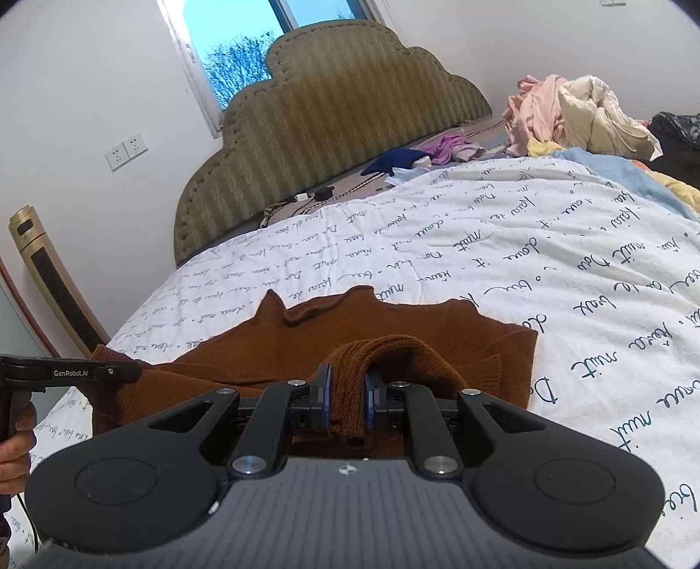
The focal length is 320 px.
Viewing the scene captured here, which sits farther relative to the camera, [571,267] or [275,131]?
[275,131]

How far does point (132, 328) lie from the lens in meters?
0.628

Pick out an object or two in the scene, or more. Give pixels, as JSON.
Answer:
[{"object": "tower fan", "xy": [49, 280]}]

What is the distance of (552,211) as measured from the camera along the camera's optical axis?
367 mm

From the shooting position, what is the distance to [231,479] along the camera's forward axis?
52 millimetres

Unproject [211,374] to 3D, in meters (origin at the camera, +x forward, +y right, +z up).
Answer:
(0.357, -0.159, -0.099)

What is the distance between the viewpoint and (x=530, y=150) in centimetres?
60.5

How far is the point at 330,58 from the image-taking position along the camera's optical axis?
49.16 inches

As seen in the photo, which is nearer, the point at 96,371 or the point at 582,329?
the point at 96,371

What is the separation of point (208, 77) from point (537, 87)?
4.249ft

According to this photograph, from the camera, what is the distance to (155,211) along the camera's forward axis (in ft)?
3.648

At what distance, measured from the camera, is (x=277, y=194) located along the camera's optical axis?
131.3cm

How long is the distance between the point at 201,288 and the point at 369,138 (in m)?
1.191

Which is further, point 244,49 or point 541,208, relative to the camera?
point 244,49

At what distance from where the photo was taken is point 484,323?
0.275 meters

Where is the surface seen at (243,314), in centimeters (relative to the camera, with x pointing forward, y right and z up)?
(47.8, -15.5, -3.4)

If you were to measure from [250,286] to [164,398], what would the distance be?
33.8cm

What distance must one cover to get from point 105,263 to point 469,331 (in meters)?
1.331
